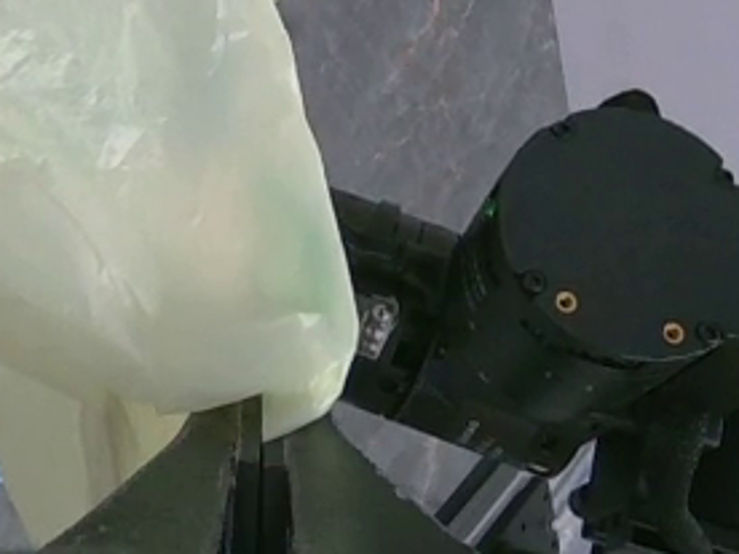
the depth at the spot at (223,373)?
about 4.9 inches
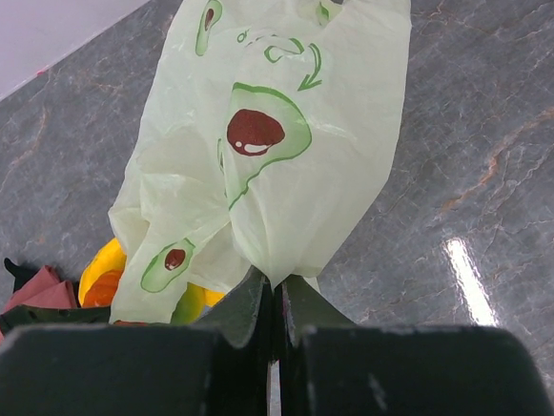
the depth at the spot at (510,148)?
about 15.3 inches
